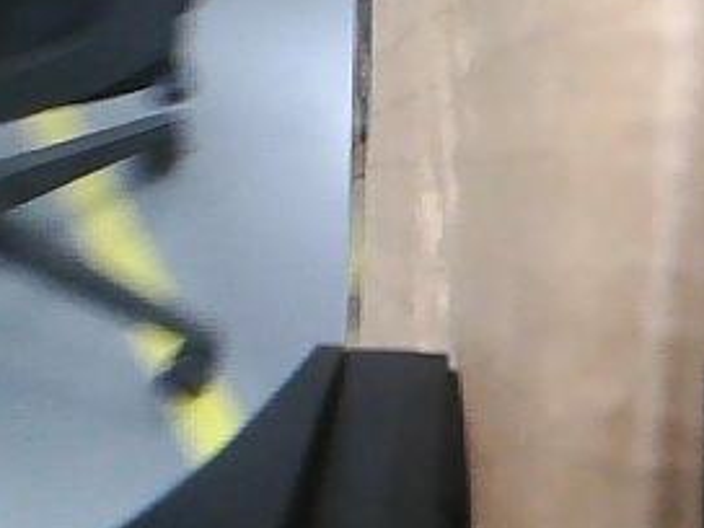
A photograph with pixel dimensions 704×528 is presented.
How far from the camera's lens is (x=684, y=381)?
0.269 feet

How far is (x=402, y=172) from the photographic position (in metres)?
0.17

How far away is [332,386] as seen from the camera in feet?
0.36

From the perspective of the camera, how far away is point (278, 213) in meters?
1.50

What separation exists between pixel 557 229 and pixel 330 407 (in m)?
0.03

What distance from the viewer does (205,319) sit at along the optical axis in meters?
1.46

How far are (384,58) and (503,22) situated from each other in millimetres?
90

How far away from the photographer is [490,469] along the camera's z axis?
0.329 ft

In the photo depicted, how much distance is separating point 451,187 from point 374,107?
10.9 centimetres

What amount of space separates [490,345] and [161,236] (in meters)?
1.40

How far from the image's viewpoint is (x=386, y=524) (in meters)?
0.09

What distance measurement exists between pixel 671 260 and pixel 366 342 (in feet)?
0.50

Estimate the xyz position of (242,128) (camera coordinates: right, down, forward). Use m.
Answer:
(-0.128, -0.159, 1.510)

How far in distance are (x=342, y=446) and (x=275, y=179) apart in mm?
1412

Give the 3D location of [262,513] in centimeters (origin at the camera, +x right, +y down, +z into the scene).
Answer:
(-0.6, 1.6, 8.8)

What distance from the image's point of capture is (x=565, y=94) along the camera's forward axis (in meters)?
0.10

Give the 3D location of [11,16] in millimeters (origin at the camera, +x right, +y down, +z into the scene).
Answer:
(-252, -186, 983)

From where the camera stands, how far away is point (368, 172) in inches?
9.43
